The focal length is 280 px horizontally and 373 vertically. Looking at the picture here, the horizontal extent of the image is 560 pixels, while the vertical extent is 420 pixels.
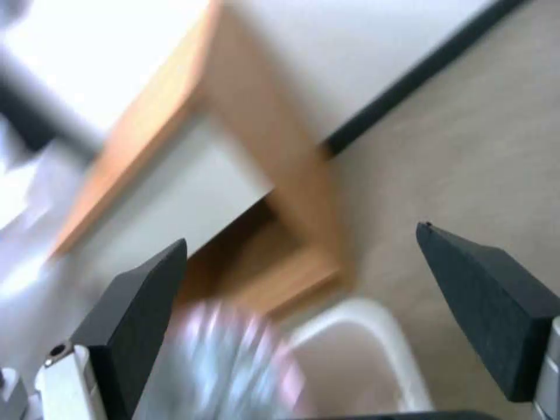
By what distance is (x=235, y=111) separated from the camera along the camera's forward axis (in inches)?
16.18

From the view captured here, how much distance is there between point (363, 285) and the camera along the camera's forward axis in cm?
59.4

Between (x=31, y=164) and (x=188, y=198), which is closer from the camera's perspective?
(x=188, y=198)

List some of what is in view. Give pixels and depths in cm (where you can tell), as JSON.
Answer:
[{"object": "table", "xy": [262, 128], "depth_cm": 47.8}, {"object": "blurred bag", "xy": [234, 361]}]

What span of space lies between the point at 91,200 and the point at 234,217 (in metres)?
0.23

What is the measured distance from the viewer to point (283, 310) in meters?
0.66

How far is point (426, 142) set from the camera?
2.138ft

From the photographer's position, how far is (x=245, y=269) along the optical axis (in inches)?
29.22

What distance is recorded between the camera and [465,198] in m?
0.54

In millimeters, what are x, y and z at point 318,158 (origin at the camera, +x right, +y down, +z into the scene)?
(94, -100, 713)

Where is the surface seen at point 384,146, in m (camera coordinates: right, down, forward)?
(0.265, -0.125, 0.726)

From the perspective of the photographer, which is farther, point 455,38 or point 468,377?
point 455,38

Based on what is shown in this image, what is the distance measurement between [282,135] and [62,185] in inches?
20.30

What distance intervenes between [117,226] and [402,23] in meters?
0.67

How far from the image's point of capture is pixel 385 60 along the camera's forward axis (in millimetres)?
691

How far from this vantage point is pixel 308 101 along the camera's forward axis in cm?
74.0

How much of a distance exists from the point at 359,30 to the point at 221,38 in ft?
1.14

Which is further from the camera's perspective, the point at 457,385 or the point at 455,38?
the point at 455,38
